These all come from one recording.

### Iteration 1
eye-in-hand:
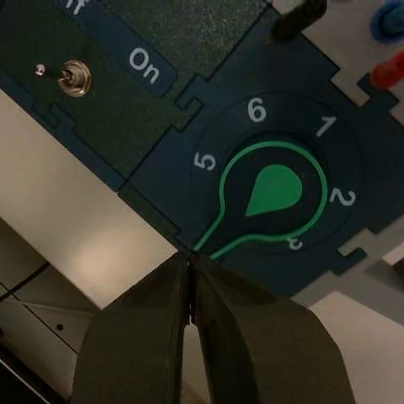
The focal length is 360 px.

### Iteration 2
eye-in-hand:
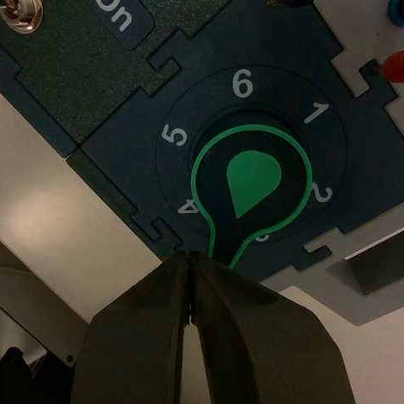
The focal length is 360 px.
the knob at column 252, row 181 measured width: 41 mm
